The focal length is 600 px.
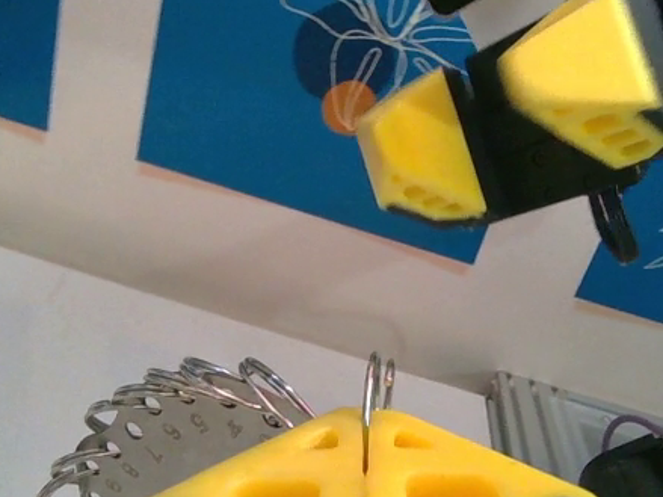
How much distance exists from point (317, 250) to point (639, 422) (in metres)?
0.439

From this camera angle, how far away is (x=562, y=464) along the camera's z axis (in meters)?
0.607

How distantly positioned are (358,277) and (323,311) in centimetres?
6.5

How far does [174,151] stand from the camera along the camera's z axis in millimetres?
694

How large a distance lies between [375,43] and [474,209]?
44.3cm

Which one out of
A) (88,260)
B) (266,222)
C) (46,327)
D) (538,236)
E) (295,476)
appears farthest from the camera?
(88,260)

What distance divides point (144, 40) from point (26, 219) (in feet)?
0.929

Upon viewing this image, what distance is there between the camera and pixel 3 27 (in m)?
0.669

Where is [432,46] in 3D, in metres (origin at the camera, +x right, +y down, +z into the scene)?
(0.105, -0.211, 0.605)

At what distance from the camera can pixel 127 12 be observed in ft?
2.103

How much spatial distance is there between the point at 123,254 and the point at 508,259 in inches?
18.54

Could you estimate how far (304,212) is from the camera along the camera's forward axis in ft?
2.289

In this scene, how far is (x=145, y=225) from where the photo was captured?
0.736 meters

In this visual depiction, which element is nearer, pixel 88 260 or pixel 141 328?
pixel 141 328

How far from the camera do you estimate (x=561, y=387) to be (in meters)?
0.735

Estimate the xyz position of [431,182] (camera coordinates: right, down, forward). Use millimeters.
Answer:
(34, -23, 201)

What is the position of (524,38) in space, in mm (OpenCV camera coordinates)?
(51, -55, 151)

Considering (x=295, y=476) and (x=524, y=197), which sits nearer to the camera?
(x=295, y=476)

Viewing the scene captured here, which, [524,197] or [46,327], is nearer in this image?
[524,197]

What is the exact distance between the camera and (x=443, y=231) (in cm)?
68.1

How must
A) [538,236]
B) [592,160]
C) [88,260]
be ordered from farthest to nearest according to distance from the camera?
[88,260] → [538,236] → [592,160]

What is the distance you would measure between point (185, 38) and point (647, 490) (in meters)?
0.593

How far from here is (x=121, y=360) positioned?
58.5 cm
